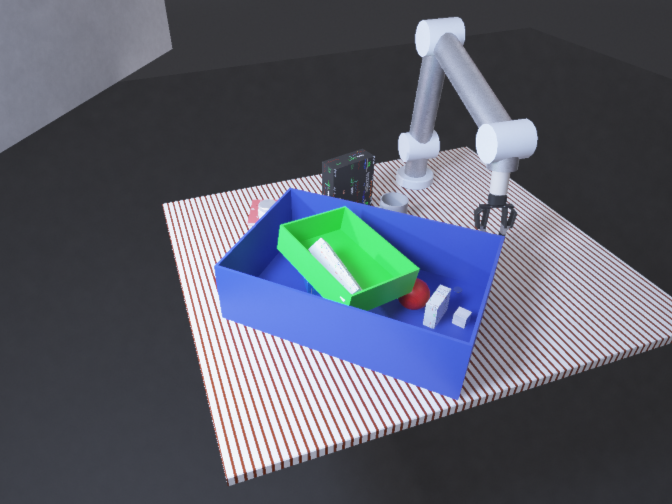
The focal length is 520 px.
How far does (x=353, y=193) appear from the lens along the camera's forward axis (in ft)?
5.335

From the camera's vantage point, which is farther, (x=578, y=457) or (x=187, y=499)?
(x=578, y=457)

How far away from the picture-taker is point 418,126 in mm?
1702

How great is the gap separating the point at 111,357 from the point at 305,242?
142.9 centimetres

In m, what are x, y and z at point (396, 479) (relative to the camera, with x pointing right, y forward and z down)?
(0.219, 1.899, 0.827)

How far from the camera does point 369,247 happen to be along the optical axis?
1.366 metres

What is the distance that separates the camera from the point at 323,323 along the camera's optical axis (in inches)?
45.77

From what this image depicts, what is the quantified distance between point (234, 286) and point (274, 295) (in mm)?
110

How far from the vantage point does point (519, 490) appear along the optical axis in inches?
74.32

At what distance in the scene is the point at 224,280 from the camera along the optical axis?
3.996 feet

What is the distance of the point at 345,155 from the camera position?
1598 millimetres

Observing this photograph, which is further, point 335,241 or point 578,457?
point 578,457

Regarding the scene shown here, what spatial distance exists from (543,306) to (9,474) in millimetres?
1944

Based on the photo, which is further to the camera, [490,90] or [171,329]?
[171,329]

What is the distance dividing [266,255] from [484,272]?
23.25 inches

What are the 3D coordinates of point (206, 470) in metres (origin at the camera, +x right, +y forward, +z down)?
(-0.482, 1.893, 0.815)

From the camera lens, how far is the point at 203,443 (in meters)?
1.980
